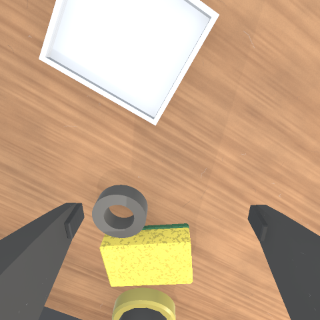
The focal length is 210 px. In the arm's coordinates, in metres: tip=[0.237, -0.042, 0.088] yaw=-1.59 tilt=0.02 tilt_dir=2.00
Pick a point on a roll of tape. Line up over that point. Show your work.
Roll of tape: at (115, 222)
Spot straight below the gripper: (168, 140)
Gap right in the picture ~ -0.057 m
Gap up in the picture ~ -0.093 m
Picture right, in the arm's axes = (cos(yaw), sin(yaw)) = (cos(-1.59), sin(-1.59)) = (-0.019, -1.000)
Picture up, in the arm's axes = (-sin(yaw), cos(yaw)) = (1.000, -0.019)
Move = gap right * picture right + gap up * picture up = -0.057 * (-0.019, -1.000) + (-0.093) * (1.000, -0.019) = (-0.092, 0.059) m
Target = tip + move = (0.237, -0.042) + (-0.092, 0.059) = (0.145, 0.017) m
Length of the move = sqrt((-0.092)**2 + 0.059**2) = 0.109 m
Already lined up (within 0.02 m)? 0.109 >= 0.02, so no
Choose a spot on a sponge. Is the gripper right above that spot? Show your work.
Sponge: at (149, 256)
Spot straight below the gripper: (168, 140)
Gap right in the picture ~ -0.018 m
Gap up in the picture ~ -0.120 m
Picture right, in the arm's axes = (cos(yaw), sin(yaw)) = (cos(-1.59), sin(-1.59)) = (-0.019, -1.000)
Picture up, in the arm's axes = (-sin(yaw), cos(yaw)) = (1.000, -0.019)
Move = gap right * picture right + gap up * picture up = -0.018 * (-0.019, -1.000) + (-0.120) * (1.000, -0.019) = (-0.120, 0.020) m
Target = tip + move = (0.237, -0.042) + (-0.120, 0.020) = (0.117, -0.022) m
Length of the move = sqrt((-0.120)**2 + 0.020**2) = 0.122 m
Lined up (within 0.02 m)? 0.122 >= 0.02, so no
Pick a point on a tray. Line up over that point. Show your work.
Tray: at (128, 47)
Spot straight below the gripper: (168, 140)
Gap right in the picture ~ -0.034 m
Gap up in the picture ~ 0.080 m
Picture right, in the arm's axes = (cos(yaw), sin(yaw)) = (cos(-1.59), sin(-1.59)) = (-0.019, -1.000)
Picture up, in the arm's axes = (-sin(yaw), cos(yaw)) = (1.000, -0.019)
Move = gap right * picture right + gap up * picture up = -0.034 * (-0.019, -1.000) + 0.080 * (1.000, -0.019) = (0.081, 0.032) m
Target = tip + move = (0.237, -0.042) + (0.081, 0.032) = (0.318, -0.010) m
Length of the move = sqrt(0.081**2 + 0.032**2) = 0.087 m
Already lined up (within 0.02 m)? 0.087 >= 0.02, so no
